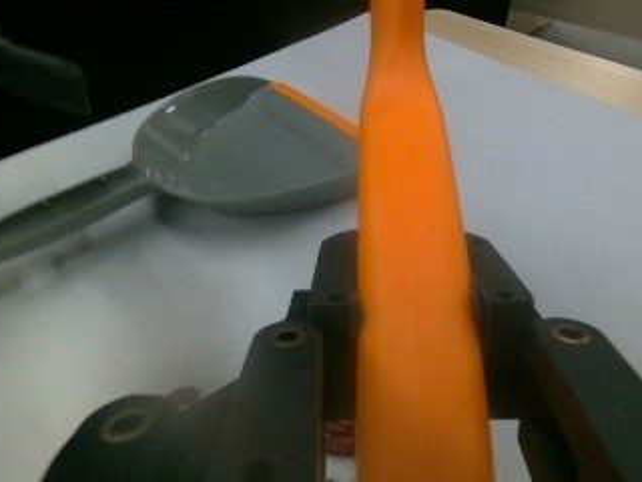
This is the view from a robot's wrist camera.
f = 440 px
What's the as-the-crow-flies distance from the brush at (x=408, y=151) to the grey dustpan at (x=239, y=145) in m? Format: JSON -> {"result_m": 0.281}
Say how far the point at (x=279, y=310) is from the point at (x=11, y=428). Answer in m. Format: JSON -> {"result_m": 0.132}
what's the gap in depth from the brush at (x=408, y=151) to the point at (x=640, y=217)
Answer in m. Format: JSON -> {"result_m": 0.149}
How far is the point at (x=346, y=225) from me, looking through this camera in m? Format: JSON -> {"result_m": 0.266}
